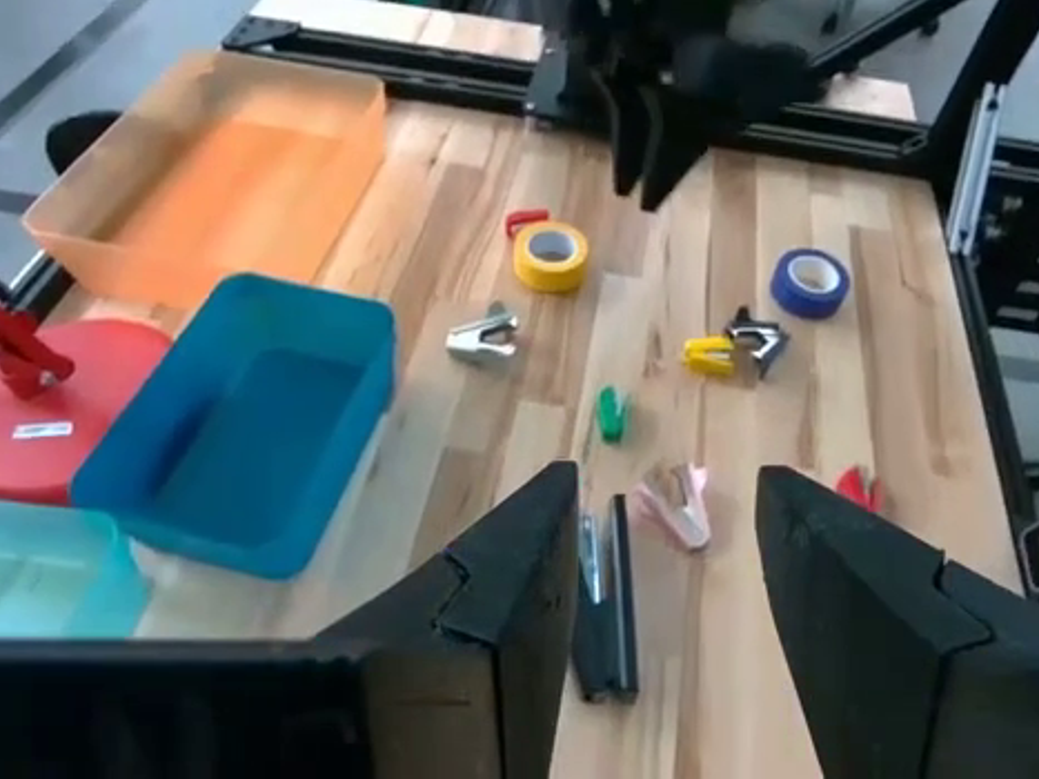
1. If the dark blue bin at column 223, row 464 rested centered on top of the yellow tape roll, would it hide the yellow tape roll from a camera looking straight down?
yes
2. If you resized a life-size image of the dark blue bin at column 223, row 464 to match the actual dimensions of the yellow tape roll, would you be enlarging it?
no
